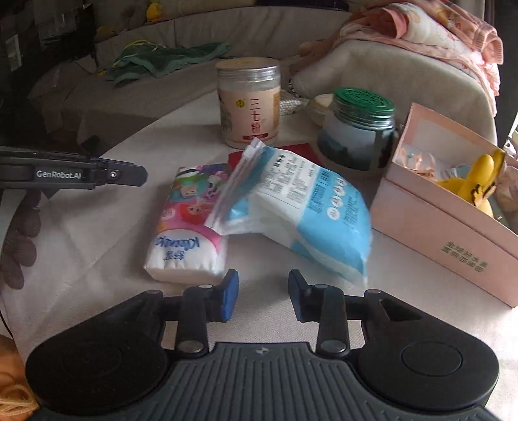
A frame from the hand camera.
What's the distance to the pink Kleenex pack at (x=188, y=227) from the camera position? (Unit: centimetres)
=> 16.9cm.
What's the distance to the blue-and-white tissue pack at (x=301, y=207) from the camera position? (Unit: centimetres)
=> 15.1cm.
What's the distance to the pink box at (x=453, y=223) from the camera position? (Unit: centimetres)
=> 14.1cm.
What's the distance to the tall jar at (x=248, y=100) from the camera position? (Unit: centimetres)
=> 23.5cm.
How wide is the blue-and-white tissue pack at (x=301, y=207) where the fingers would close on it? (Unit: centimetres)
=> 6.6cm.
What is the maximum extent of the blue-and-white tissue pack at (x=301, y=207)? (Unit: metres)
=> 0.111m.
